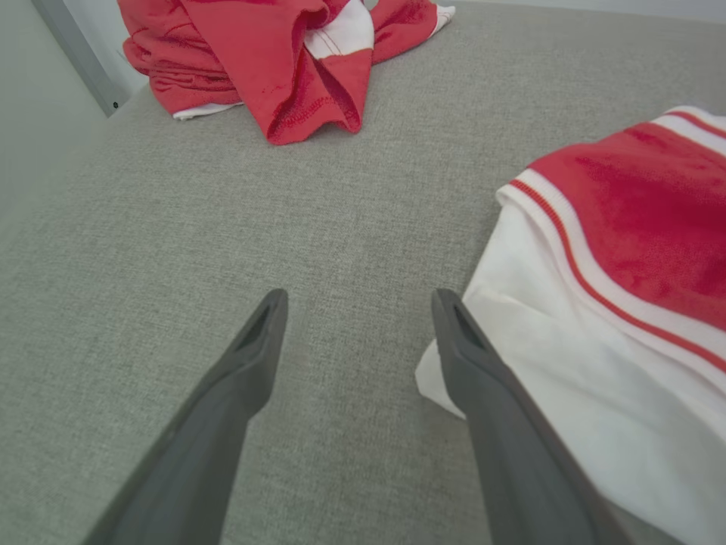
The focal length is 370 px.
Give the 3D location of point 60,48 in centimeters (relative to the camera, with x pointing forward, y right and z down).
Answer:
(59.9, -52.8, -39.0)

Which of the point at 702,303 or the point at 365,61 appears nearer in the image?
the point at 702,303

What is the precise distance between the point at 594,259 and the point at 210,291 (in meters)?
0.14

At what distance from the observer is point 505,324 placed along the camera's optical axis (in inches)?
4.55

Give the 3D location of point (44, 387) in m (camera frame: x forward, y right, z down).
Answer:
(0.140, -0.125, 0.046)

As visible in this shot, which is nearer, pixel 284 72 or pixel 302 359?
pixel 302 359

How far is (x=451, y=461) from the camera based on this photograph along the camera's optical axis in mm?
116

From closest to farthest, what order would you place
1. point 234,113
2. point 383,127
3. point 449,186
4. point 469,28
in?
point 449,186 → point 383,127 → point 234,113 → point 469,28

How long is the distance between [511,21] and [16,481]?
366 mm

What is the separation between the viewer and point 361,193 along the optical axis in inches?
6.60

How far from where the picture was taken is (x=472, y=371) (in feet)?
0.26

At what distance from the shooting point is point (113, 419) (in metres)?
0.13

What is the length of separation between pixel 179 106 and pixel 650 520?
27.9cm

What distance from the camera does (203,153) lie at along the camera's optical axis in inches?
7.83

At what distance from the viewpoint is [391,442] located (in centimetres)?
12.1

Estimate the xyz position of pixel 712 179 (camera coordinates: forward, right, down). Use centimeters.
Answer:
(11.9, 11.6, -3.1)

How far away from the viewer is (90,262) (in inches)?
6.61

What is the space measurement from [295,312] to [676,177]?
0.14m

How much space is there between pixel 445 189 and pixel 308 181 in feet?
0.21

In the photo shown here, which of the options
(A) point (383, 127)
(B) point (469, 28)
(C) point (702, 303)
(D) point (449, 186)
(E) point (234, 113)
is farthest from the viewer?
(B) point (469, 28)

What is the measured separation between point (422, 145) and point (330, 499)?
15.3cm

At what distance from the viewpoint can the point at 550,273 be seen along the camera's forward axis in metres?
0.12

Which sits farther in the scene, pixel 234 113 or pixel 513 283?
pixel 234 113
